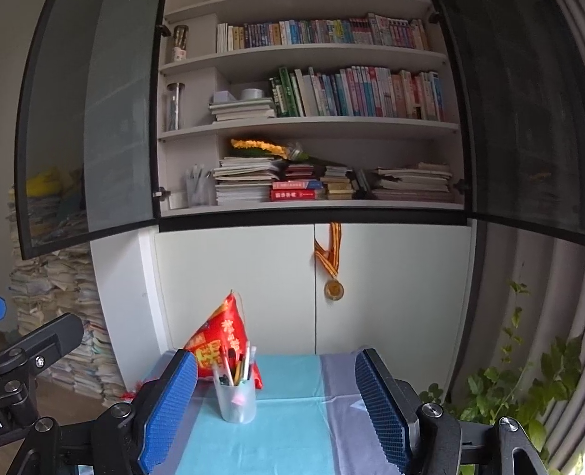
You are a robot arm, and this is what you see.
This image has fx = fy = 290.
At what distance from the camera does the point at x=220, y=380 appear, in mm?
The depth is 426mm.

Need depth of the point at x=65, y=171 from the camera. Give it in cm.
52.1cm or so.

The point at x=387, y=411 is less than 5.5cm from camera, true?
No

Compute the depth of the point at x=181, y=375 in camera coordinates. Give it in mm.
The camera is 91mm from the point at x=181, y=375.

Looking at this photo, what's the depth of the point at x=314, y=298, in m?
Maybe 0.870m.

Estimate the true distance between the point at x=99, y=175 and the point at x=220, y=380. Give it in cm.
Close to 61.7cm.

